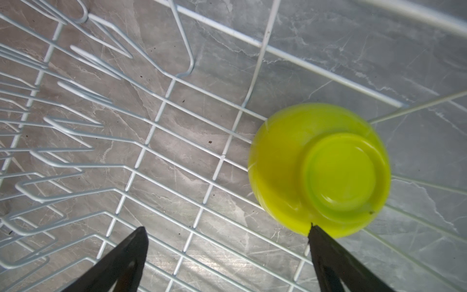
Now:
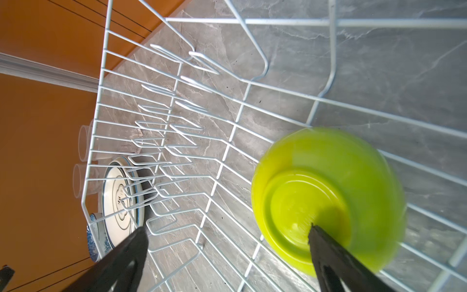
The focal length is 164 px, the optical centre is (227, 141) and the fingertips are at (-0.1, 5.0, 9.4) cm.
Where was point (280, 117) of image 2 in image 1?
[206, 120]
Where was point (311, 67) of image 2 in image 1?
[234, 78]
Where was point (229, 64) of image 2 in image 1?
[144, 49]
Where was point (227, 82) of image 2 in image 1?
[142, 70]
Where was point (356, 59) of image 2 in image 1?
[267, 80]
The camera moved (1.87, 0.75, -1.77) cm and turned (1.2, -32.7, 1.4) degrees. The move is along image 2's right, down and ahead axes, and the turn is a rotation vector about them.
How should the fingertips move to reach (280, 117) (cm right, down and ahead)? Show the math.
Same point in image 1: (206, 120)
Lens distortion: small
Corrected for the turn = (206, 120) rotated by (-1.2, 32.7, -1.4) degrees = (304, 121)
Parallax in x = 304 - 280 = 24 px
Pixels from centre = 304 - 227 = 77 px
Depth = (focal length · move right - pixels from centre · move ahead) / parallax = (164 · 1.87 - 77 · (-1.77)) / 24 = (306.68 - (-136.29)) / 24 = 442.97 / 24 = 18.5 cm
Right of the camera = (x - centre x) · depth / focal length = (280 - 227) · 18.5 / 164 = 6.0 cm
Down from the camera = (y - centre y) · depth / focal length = (117 - 141) · 18.5 / 164 = -2.7 cm
From the fingertips = (right, down, depth) - fingertips = (6.0, -2.7, 18.5) - (-0.1, 5.0, 9.4) = (6.1, -7.7, 9.1) cm
Would the fingertips close on that exact spot? no
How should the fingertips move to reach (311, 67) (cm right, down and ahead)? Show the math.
Same point in image 1: (234, 78)
Lens distortion: small
Corrected for the turn = (234, 78) rotated by (-1.2, 32.7, -1.4) degrees = (340, 67)
Parallax in x = 340 - 311 = 29 px
Pixels from centre = 340 - 227 = 113 px
Depth = (focal length · move right - pixels from centre · move ahead) / parallax = (164 · 1.87 - 113 · (-1.77)) / 29 = (306.68 - (-200.01)) / 29 = 506.69 / 29 = 17.5 cm
Right of the camera ≈ 9.0 cm
Down from the camera ≈ -7.4 cm
From the fingertips = (right, down, depth) - fingertips = (9.0, -7.4, 17.5) - (-0.1, 5.0, 9.4) = (9.1, -12.4, 8.1) cm
Would the fingertips close on that exact spot? no
